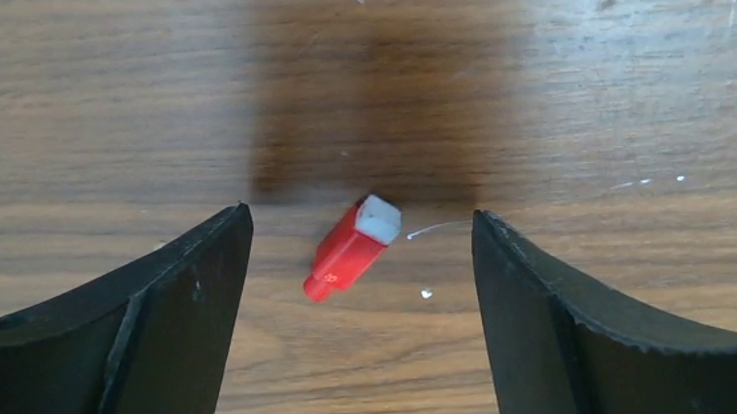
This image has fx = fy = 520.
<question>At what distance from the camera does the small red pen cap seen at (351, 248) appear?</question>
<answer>Its depth is about 0.150 m.</answer>
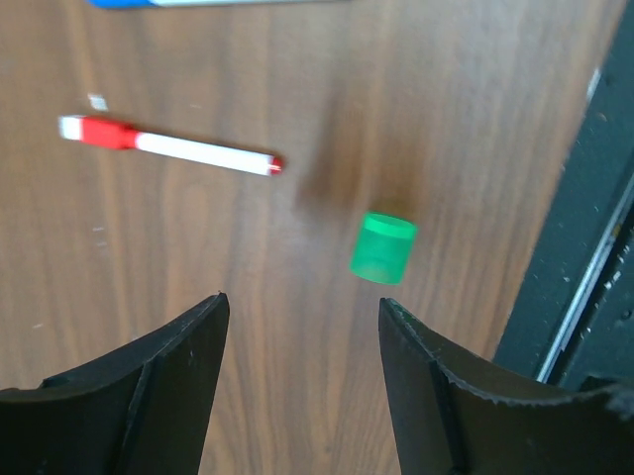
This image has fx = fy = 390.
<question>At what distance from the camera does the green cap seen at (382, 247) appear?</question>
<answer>Its depth is about 0.182 m.</answer>
